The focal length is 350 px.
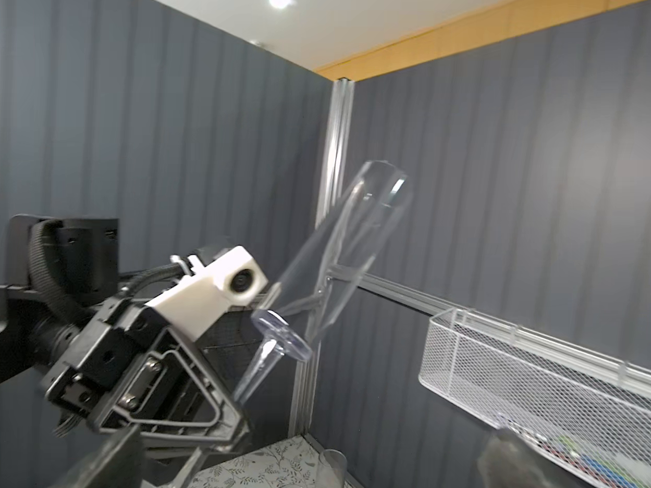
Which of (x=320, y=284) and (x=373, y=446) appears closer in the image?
(x=320, y=284)

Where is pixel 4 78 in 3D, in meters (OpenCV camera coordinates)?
(-0.512, -0.247, 0.547)

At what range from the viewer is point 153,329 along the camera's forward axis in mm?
216

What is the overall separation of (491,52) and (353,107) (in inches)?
14.73

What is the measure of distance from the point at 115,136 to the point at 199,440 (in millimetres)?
644

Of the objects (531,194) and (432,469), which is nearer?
(531,194)

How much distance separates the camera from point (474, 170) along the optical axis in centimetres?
68.6

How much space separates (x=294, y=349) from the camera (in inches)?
8.20

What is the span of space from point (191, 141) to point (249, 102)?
0.548 ft

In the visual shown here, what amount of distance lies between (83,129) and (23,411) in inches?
19.62

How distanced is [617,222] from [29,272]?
69.1 cm

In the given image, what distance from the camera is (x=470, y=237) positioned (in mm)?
686

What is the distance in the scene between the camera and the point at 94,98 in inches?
24.58

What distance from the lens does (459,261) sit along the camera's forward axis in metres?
0.704

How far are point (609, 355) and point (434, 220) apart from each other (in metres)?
0.356

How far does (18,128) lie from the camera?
56.5cm

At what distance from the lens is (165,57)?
0.688 meters

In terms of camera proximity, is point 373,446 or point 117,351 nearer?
point 117,351

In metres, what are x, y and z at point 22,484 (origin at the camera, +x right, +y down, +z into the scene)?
(-0.573, 0.426, 0.639)

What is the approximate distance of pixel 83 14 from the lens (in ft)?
1.963

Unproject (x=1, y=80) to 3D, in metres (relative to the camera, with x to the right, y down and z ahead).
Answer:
(-0.517, -0.243, 0.545)

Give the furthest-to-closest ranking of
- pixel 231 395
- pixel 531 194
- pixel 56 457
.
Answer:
1. pixel 56 457
2. pixel 531 194
3. pixel 231 395

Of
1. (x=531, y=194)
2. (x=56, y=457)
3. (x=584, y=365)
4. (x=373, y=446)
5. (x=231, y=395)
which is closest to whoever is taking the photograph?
(x=231, y=395)
